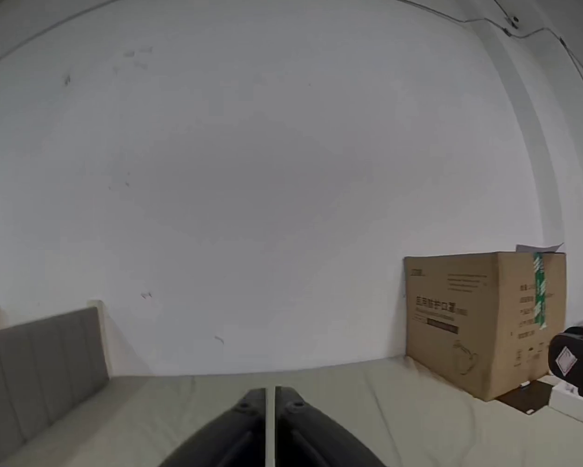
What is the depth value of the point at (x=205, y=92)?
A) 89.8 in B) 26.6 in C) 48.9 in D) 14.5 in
C
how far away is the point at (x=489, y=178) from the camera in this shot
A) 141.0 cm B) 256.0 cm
A
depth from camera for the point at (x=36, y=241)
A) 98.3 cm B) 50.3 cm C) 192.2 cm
A
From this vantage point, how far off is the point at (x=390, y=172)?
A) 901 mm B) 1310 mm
B
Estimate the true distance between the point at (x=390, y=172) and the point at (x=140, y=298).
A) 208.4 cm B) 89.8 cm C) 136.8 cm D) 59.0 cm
C
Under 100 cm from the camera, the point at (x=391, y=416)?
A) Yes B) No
A
